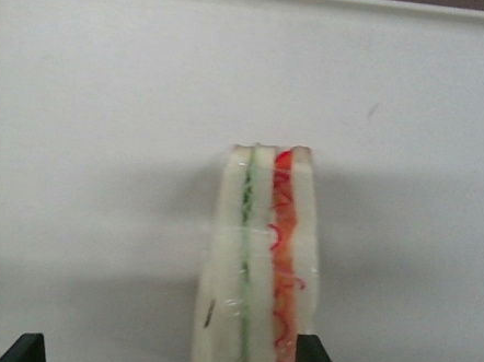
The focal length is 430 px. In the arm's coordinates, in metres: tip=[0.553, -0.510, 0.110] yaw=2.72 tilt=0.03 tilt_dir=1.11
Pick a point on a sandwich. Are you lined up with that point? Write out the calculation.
Sandwich: pixel (260, 287)
Spot straight below the gripper: (185, 252)
Gap right in the picture ≈ 0.039 m
Gap up in the picture ≈ 0.003 m
Picture right, in the arm's axes = (cos(yaw), sin(yaw)) = (cos(2.72), sin(2.72)) = (-0.912, 0.409)
Picture up, in the arm's axes = (-sin(yaw), cos(yaw)) = (-0.409, -0.912)
Move = gap right × picture right + gap up × picture up = 0.039 × (-0.912, 0.409) + 0.003 × (-0.409, -0.912) = (-0.037, 0.013) m
Goal = tip + move = (0.553, -0.510) + (-0.037, 0.013) = (0.516, -0.497) m
Length of the move = √((-0.037)² + 0.013²) = 0.039 m
Lined up (within 0.02 m)? 0.039 ≥ 0.02, so no
